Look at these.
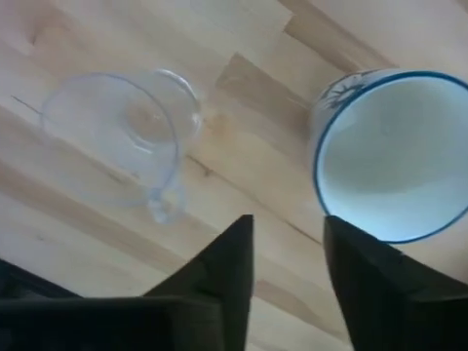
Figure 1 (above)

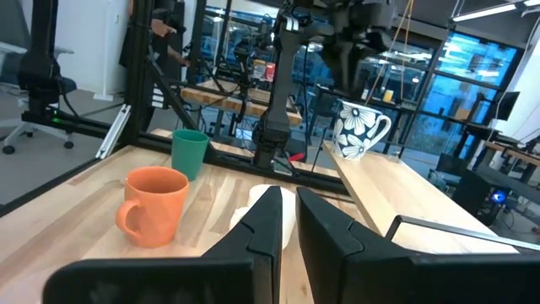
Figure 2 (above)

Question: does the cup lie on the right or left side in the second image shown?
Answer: right

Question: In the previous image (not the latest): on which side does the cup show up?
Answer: left

